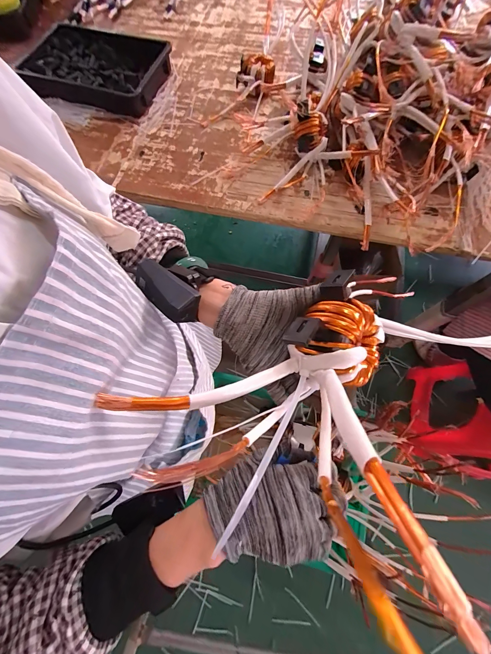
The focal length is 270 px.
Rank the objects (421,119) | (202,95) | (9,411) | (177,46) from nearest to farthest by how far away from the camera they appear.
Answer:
(9,411) → (421,119) → (202,95) → (177,46)

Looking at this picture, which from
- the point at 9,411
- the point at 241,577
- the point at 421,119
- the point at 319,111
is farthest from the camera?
the point at 241,577

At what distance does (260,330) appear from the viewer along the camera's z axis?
0.283 metres

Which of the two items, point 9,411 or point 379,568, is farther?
point 379,568

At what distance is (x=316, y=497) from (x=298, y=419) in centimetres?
6.5

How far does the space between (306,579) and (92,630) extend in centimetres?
110.8

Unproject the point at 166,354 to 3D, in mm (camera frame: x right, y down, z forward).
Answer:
(-84, 29, 293)

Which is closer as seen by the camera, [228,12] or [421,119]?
[421,119]

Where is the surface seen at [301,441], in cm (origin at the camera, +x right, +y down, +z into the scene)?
(5.4, 10.8, 26.0)

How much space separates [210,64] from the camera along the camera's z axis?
0.864m

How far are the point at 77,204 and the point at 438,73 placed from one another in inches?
29.73

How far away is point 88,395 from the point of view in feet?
0.560

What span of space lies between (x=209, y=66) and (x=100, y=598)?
1224mm

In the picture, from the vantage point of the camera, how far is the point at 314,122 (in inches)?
24.39

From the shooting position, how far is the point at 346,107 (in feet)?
2.060

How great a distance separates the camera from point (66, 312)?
0.508ft

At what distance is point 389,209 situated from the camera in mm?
635

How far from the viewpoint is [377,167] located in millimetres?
590

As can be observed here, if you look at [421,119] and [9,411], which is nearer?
[9,411]

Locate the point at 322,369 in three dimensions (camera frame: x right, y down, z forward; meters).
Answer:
(0.066, 0.036, 0.237)

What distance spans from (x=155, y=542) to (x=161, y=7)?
4.986 feet

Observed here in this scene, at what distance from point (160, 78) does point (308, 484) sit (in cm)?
106.9

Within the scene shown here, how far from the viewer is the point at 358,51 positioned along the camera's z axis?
665 millimetres
